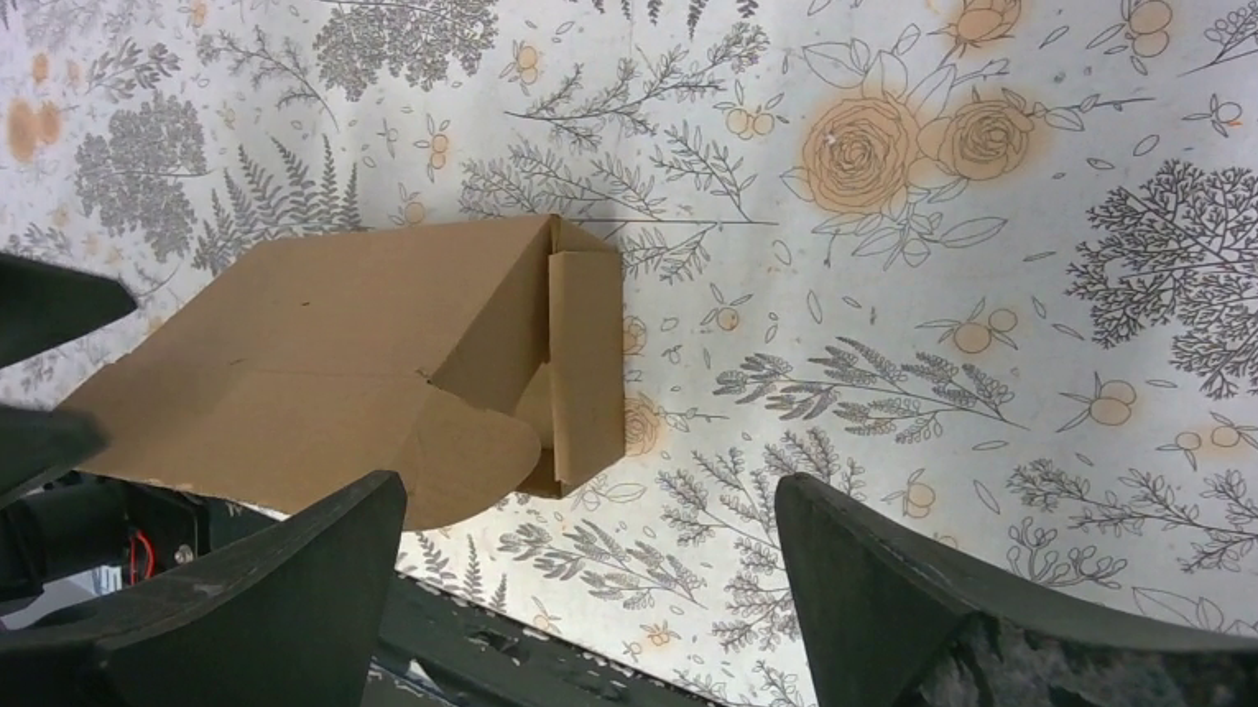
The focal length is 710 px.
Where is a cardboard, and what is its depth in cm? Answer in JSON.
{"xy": [408, 351], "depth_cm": 23.1}
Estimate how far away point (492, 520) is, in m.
0.364
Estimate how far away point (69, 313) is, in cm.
26.7
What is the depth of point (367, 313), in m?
0.258
